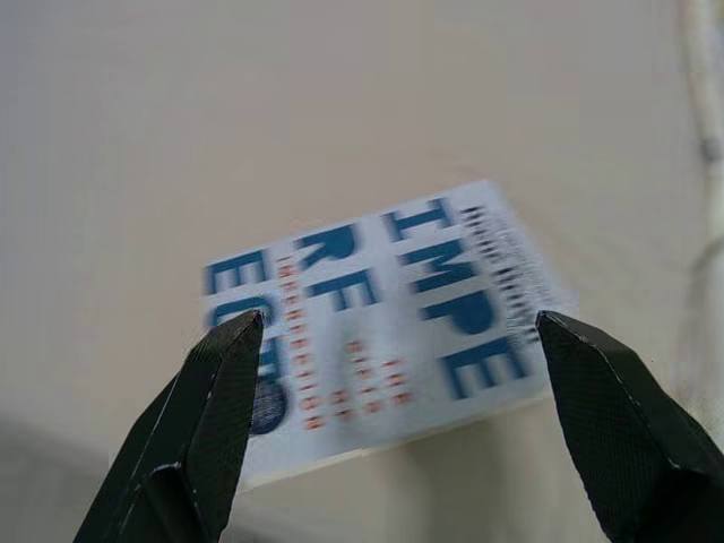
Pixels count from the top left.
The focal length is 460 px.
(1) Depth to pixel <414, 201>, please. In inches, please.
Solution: 12.0 inches
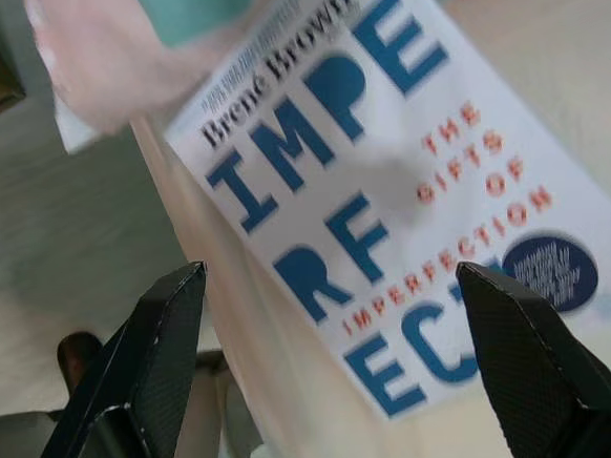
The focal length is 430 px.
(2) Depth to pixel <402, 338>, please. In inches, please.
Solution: 8.4 inches
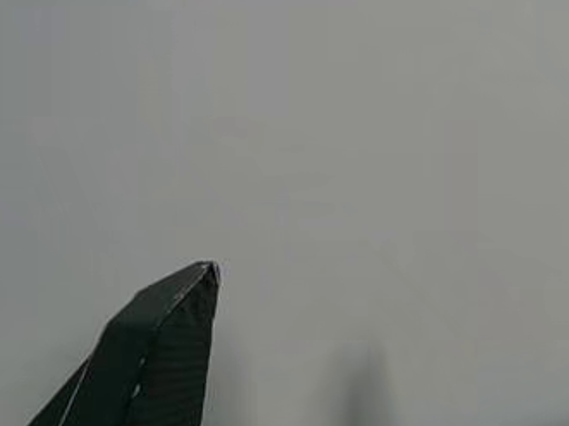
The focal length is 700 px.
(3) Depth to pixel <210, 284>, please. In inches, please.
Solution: 4.3 inches
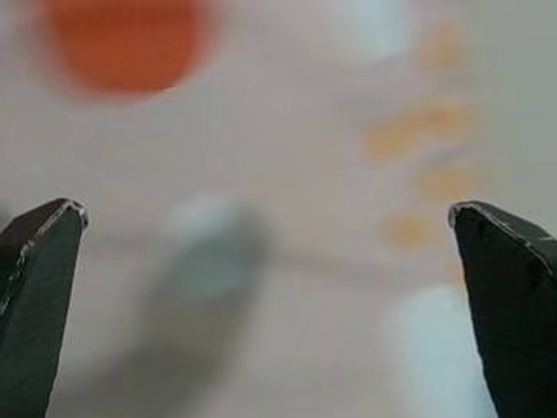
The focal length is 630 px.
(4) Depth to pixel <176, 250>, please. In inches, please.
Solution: 6.2 inches
